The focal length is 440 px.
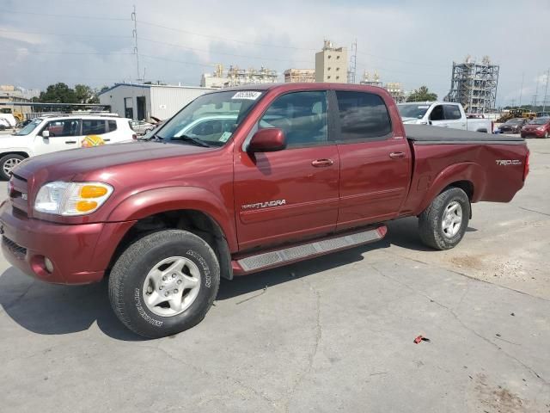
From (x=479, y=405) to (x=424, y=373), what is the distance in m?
0.39

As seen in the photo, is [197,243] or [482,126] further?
[482,126]

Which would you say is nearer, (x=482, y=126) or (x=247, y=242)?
(x=247, y=242)

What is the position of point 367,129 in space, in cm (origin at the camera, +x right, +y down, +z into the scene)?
(95, -79, 454)

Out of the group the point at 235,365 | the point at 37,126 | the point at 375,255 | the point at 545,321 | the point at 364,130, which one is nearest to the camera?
the point at 235,365

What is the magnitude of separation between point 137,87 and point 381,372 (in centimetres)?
4900

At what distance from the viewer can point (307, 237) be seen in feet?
14.1

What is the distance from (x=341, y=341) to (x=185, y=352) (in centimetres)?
117

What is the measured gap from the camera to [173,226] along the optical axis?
3.74 m

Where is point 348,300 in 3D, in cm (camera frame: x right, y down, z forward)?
(68, 86, 404)

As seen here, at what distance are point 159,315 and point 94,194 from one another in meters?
1.02

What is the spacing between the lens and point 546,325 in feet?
11.8

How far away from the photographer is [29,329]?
348cm

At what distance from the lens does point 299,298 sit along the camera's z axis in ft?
13.3

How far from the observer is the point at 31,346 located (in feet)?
10.6

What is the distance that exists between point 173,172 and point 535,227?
19.2 feet

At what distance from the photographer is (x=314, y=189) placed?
3.99 metres

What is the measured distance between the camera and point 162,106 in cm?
4447

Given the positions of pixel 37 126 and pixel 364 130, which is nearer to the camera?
pixel 364 130

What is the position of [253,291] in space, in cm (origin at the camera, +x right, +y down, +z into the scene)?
(-21, 82, 425)

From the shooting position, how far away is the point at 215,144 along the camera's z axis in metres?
3.68

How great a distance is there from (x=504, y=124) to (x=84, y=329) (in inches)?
1522

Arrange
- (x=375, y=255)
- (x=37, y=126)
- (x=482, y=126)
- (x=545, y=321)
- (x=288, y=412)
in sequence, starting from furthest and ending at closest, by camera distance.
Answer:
1. (x=482, y=126)
2. (x=37, y=126)
3. (x=375, y=255)
4. (x=545, y=321)
5. (x=288, y=412)
